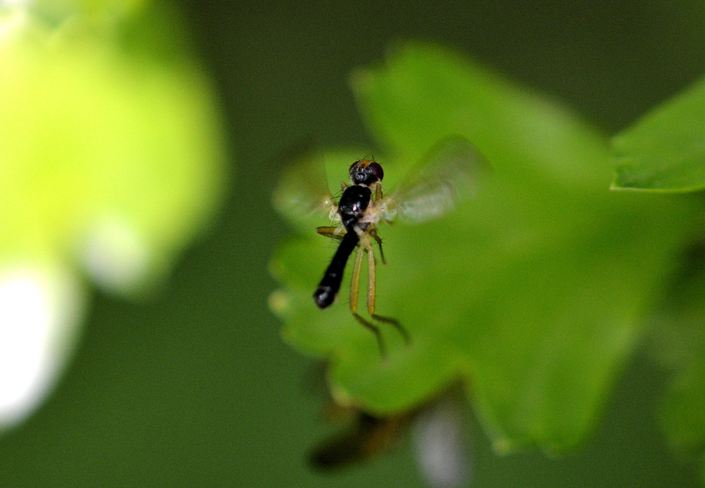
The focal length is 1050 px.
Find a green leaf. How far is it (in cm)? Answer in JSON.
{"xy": [490, 261], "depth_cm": 4.2}
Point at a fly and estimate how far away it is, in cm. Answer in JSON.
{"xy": [376, 209], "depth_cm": 3.8}
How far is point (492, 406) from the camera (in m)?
0.039
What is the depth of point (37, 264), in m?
0.057
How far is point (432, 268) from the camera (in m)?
0.041
